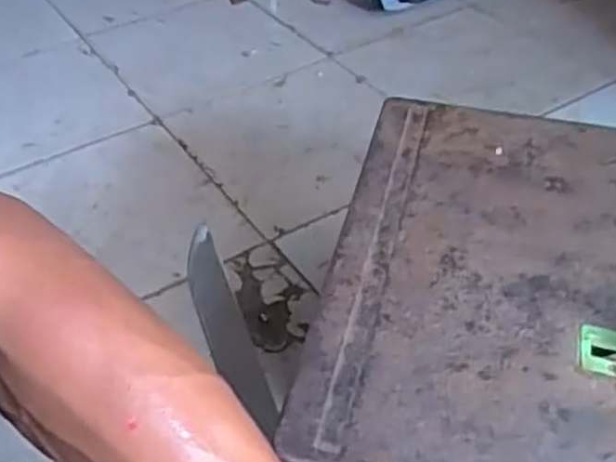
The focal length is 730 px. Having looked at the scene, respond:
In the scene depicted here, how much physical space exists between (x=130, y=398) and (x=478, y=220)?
29.0 centimetres

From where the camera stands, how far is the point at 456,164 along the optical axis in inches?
21.82

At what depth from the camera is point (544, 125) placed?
1.899ft

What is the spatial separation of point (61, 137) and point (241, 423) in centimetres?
76.2

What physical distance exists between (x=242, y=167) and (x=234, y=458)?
2.072 ft

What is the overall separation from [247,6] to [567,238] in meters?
0.899

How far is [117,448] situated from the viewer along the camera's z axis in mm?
306

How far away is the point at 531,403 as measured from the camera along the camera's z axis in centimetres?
41.3

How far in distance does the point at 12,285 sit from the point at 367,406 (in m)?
0.207

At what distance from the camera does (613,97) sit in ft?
3.439

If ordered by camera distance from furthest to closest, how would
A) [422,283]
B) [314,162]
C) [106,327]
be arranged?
[314,162] → [422,283] → [106,327]

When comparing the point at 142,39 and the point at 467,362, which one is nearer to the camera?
the point at 467,362

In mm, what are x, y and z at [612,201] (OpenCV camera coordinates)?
(212, -22, 523)

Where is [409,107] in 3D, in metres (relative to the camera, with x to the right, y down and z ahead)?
(0.083, -0.102, 0.598)

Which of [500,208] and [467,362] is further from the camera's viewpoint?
[500,208]

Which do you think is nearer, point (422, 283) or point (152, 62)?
point (422, 283)

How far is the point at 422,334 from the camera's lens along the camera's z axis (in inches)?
17.61

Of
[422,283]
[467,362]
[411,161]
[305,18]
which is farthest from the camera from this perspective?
[305,18]

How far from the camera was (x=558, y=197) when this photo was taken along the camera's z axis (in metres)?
0.527

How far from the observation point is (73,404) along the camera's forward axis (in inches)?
11.91

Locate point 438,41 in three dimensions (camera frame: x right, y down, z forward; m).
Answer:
(0.206, -0.302, 1.154)

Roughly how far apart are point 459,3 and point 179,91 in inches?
20.58

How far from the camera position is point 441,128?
575mm
